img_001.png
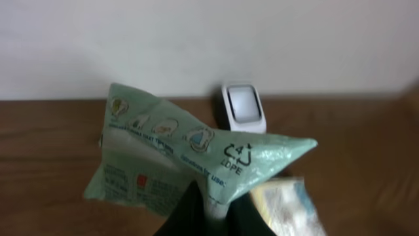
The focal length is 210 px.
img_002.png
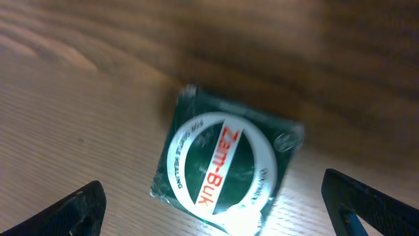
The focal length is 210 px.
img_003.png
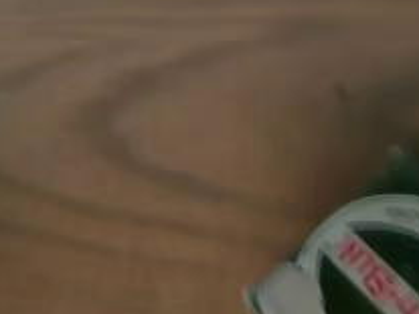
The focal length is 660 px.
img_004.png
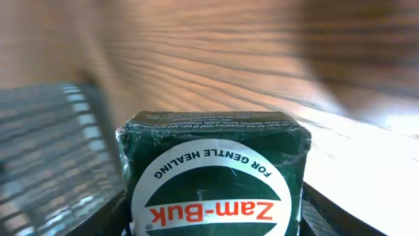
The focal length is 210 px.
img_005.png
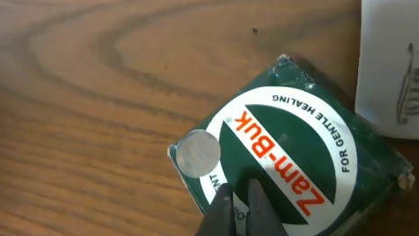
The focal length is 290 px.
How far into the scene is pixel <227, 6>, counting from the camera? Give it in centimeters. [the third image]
26.6
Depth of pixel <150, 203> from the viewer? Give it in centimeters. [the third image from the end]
24.1
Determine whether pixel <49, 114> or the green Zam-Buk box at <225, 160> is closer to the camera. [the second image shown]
green Zam-Buk box at <225, 160>
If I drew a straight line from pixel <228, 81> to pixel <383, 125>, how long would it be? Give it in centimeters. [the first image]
56.8
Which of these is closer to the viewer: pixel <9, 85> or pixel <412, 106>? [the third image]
pixel <412, 106>
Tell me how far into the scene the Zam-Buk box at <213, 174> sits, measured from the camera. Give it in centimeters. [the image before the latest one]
6.9
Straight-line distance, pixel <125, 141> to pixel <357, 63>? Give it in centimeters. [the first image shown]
69.4
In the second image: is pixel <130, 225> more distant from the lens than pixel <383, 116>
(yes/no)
Yes
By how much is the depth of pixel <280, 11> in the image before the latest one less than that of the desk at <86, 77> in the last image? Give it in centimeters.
7.0
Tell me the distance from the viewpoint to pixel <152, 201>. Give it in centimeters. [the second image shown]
14.8
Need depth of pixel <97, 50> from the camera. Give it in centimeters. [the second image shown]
15.2
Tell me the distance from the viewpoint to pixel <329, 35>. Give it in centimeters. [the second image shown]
11.0
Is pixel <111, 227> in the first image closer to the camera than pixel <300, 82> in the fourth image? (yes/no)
No
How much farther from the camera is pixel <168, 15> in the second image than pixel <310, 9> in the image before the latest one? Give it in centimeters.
3.0
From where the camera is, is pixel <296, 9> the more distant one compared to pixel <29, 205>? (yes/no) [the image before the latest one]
No
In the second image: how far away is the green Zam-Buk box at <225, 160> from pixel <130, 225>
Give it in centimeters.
10.1
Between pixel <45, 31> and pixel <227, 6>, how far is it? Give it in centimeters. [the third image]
9.2
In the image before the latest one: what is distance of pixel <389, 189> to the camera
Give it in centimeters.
11.0
